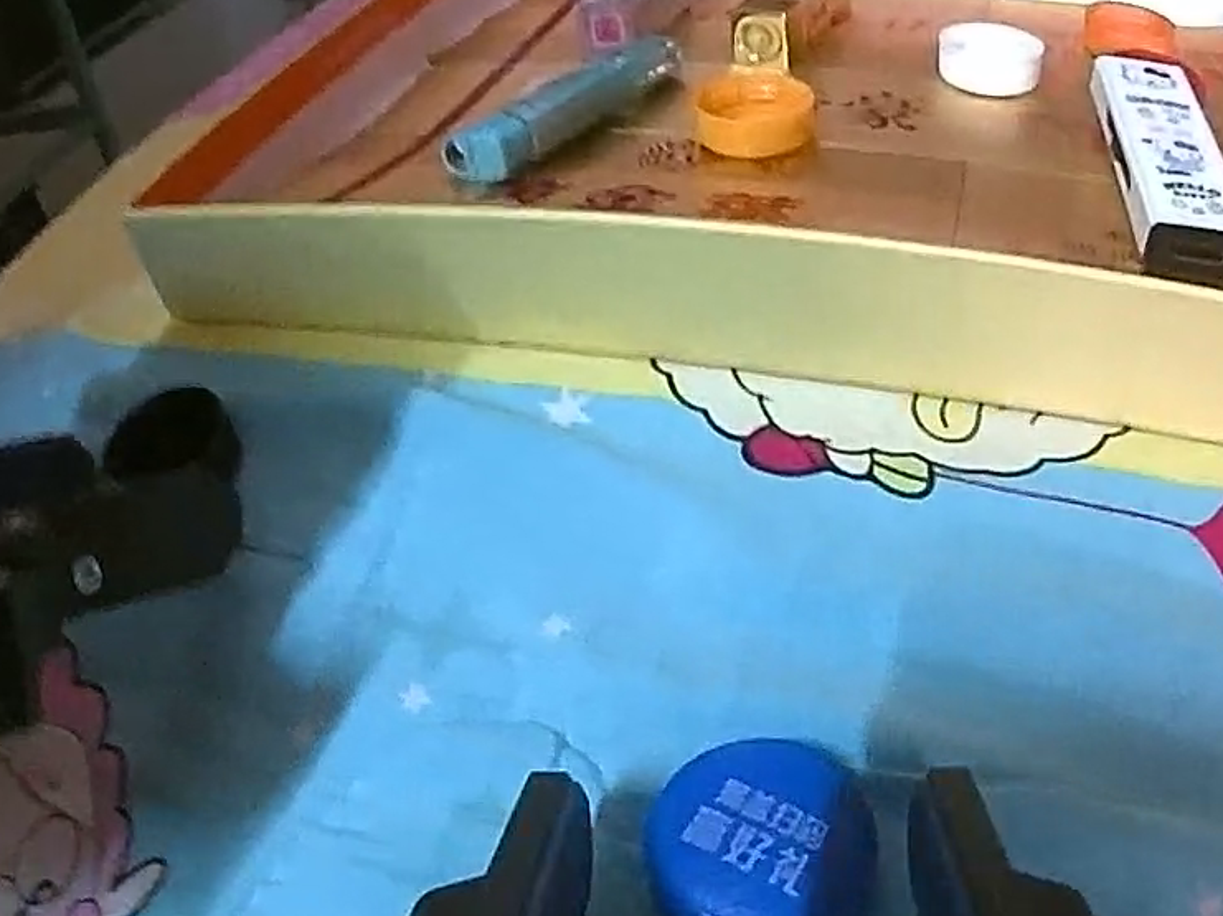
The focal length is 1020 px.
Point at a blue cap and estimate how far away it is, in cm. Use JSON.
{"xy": [761, 850], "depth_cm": 12.0}
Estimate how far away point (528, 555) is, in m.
0.168
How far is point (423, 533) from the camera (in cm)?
17.2
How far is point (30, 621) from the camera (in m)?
0.103
